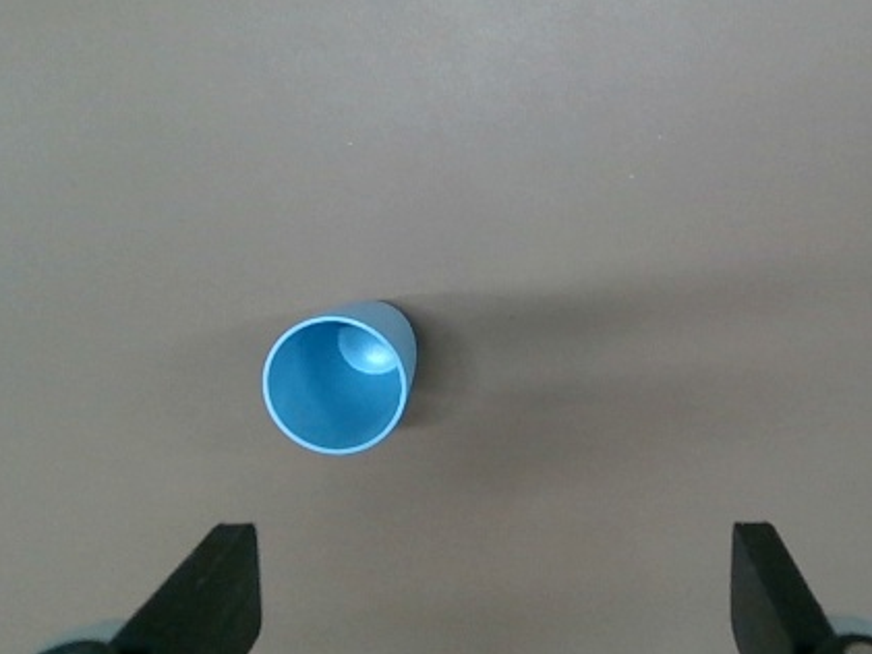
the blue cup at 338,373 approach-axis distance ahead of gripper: 35.8cm.
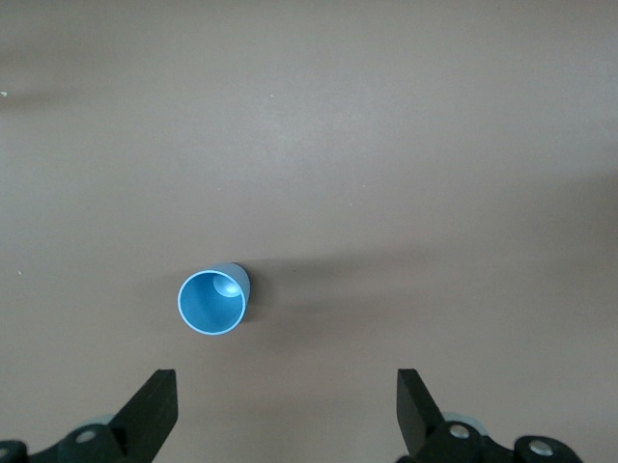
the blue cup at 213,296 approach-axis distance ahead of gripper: 35.6cm.
